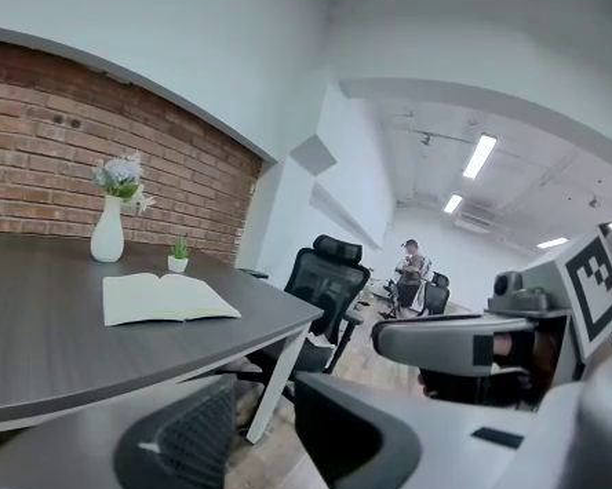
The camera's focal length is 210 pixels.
depth reading for the spot at (348, 361): 1906 mm
camera range to the spot at (106, 357): 170 mm
the spot at (290, 204) range from camera: 1487 mm
viewer distance to the spot at (309, 94): 1276 mm
farthest of the spot at (157, 178) and the spot at (99, 270): the spot at (157, 178)
est. distance the spot at (309, 94) to the spot at (348, 361): 2285 mm
